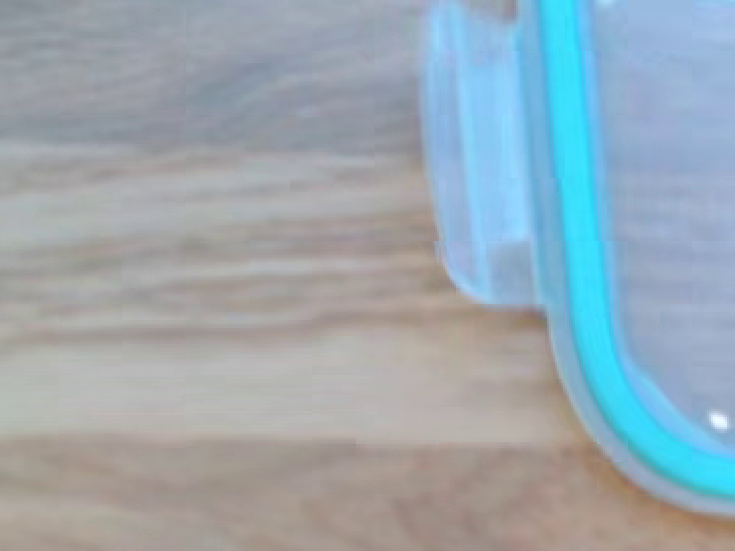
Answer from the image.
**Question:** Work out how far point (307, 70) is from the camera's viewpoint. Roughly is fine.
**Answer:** Approx. 0.22 m.

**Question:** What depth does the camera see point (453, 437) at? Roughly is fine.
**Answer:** Approx. 0.21 m.

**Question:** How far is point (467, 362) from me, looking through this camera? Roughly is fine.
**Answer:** Approx. 0.21 m.

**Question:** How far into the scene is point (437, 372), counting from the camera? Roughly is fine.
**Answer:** Approx. 0.21 m.

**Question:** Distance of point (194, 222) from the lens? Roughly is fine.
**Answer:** Approx. 0.21 m.

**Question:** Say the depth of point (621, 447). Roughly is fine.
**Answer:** Approx. 0.21 m.

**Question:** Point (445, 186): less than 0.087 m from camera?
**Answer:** No.

